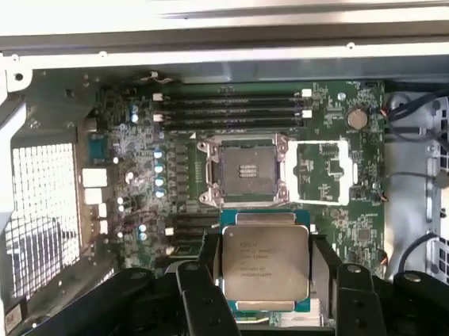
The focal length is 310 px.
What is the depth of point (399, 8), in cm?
17.3
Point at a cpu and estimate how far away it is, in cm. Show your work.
Location: (264, 263)
Endpoints: (265, 311), (266, 212)
Span in pixels = √((266 - 265)² + (311 - 212)²) = 99 px
Physical span ≈ 4.9 cm
Distance from the camera = focal length · physical span / span in pixels = 310 · 4.9 / 99 = 15.3 cm
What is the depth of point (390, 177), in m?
0.34
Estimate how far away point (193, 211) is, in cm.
33.2
